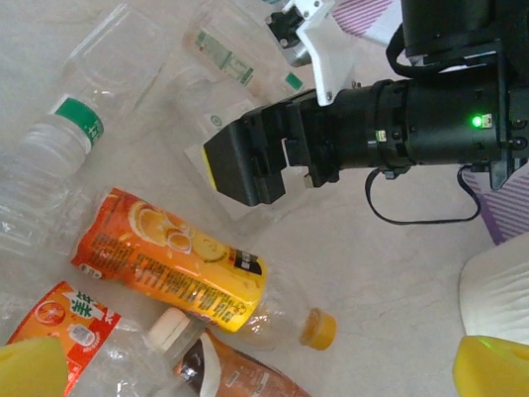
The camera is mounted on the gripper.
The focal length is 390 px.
[INFO] EE-frame delta to the brown-label bottle at (x=242, y=389) (cm; count right and up and forward as positive): -0.9, -14.1, 10.6
[INFO] end effector lateral offset to the orange-label bottle at (x=168, y=269) (cm; use signs: + is right): -5.7
[INFO] TCP to the orange-label bottle at (x=168, y=269) along tool axis (cm): 14.2
